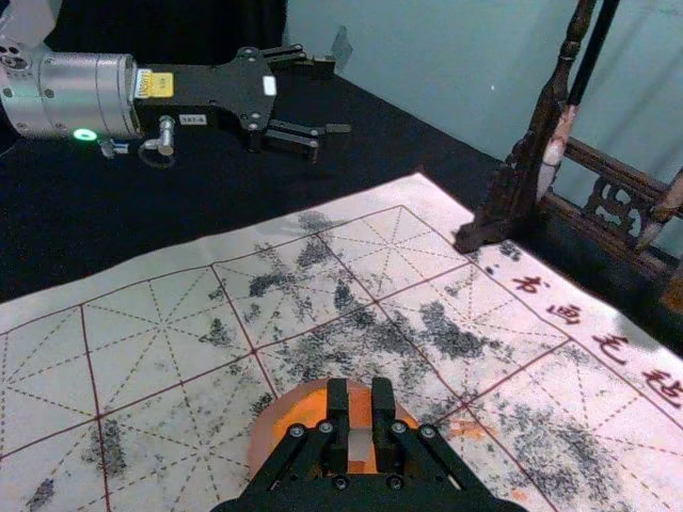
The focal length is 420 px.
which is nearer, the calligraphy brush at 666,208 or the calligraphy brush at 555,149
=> the calligraphy brush at 666,208
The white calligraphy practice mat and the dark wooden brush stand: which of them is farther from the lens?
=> the dark wooden brush stand
